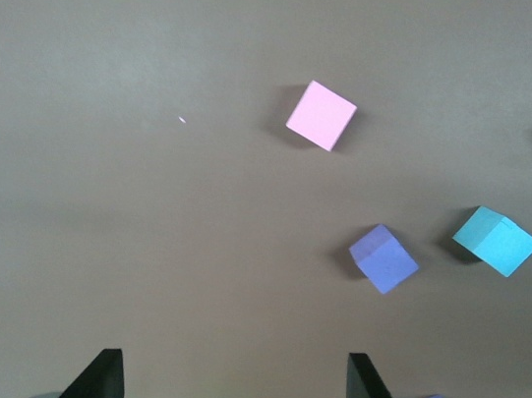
Question: Suppose the frame gets spun around a half turn. Would the light blue cube at (489, 235) then be to the right or left of the purple block at (380, 256)?
Answer: left

Question: Would a small rightward shift of the gripper, as seen by the wrist camera, take it away from or toward the purple block at (380, 256)?
Answer: toward

